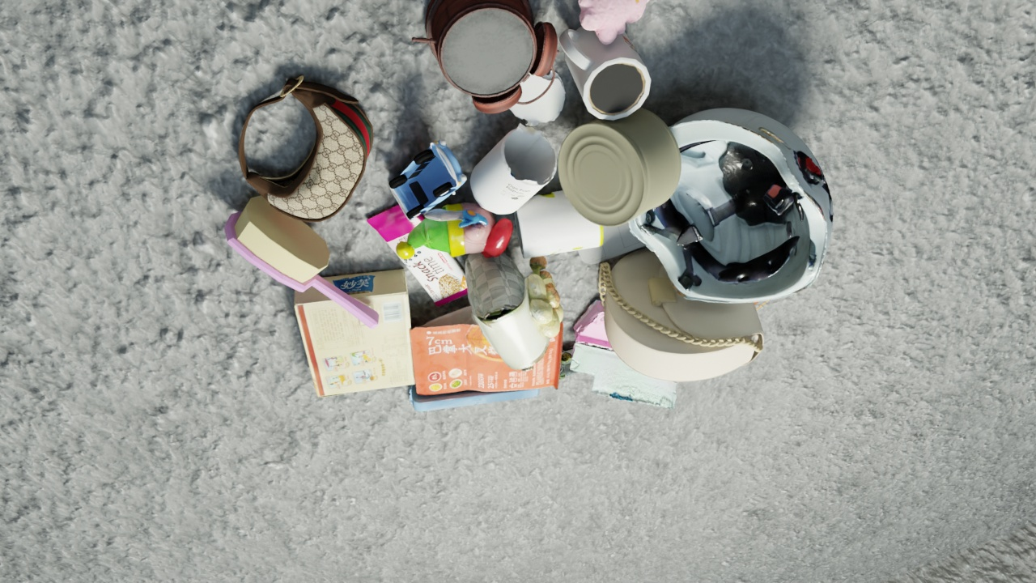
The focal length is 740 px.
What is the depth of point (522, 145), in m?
0.853
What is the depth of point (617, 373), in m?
1.194
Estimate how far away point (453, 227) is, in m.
0.896
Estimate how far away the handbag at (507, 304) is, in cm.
100.5
